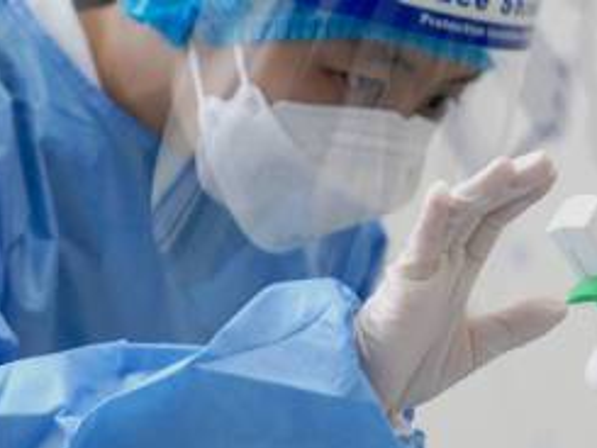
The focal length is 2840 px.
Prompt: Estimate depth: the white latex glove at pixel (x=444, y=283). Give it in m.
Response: 1.392m

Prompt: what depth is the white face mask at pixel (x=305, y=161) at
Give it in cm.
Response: 151.7cm

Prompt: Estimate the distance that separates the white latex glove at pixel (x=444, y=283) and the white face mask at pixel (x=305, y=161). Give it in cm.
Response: 16.7cm

